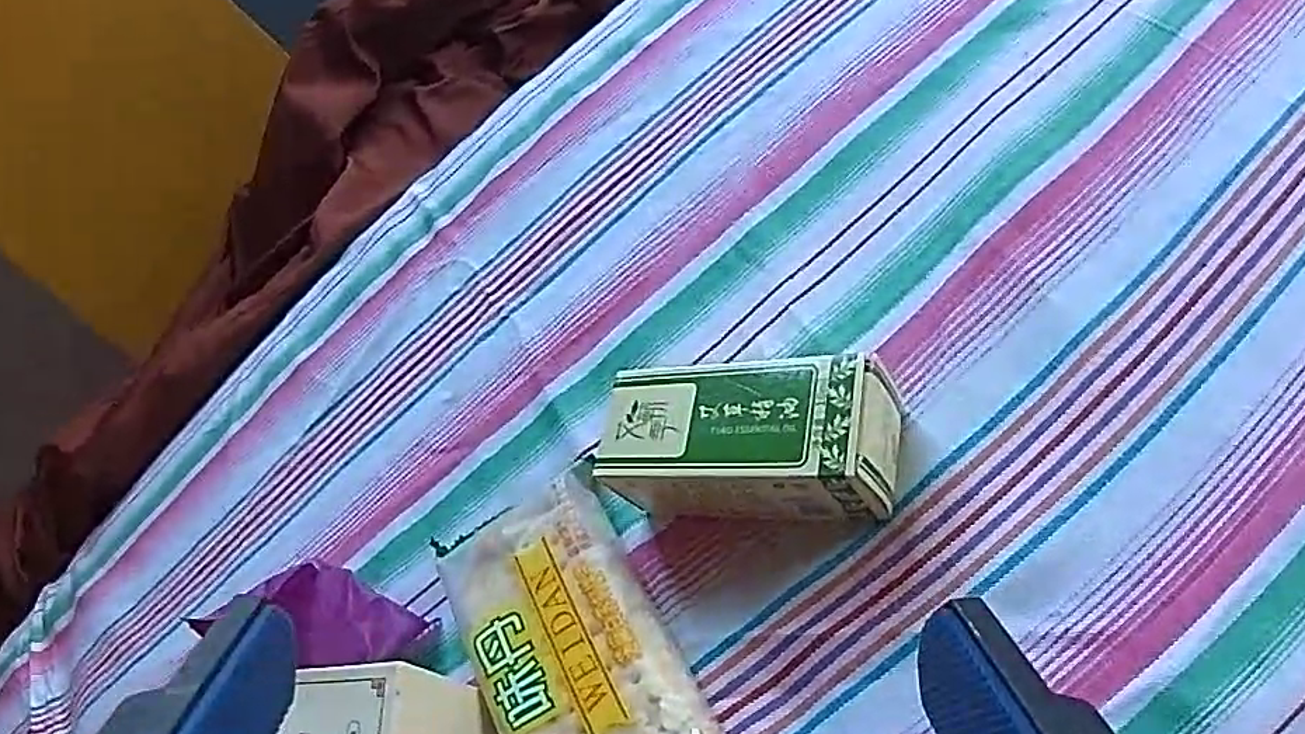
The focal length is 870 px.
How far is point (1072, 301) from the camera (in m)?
0.195
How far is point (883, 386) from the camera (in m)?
0.192
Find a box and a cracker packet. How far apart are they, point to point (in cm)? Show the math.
Box: at (792, 435), depth ≈ 19.0 cm
Cracker packet: at (605, 720), depth ≈ 19.1 cm
Difference across the image ≈ 7.9 cm
Depth difference = 19.1 − 19.0 = 0.1 cm
Distance = √(difference across the image² + depth difference²) = √(7.9² + 0.1²) = 7.9 cm
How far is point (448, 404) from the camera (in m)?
0.301
